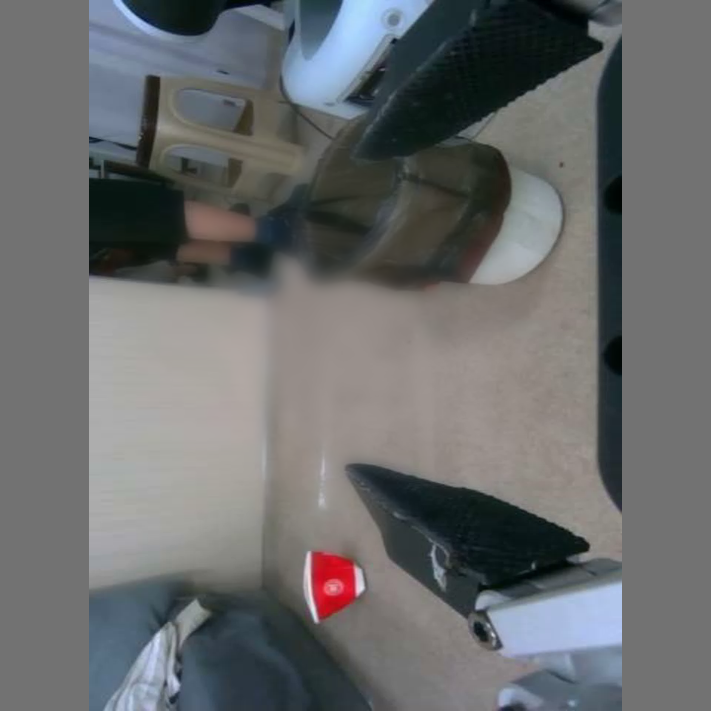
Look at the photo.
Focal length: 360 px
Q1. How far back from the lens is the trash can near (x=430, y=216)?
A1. Roughly 47.5 cm

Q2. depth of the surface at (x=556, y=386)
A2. Roughly 56.3 cm

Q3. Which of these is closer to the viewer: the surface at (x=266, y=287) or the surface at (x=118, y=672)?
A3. The surface at (x=118, y=672)

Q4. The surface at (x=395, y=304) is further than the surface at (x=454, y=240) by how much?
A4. Roughly 40.4 cm

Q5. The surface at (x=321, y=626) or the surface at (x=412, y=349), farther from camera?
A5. The surface at (x=321, y=626)

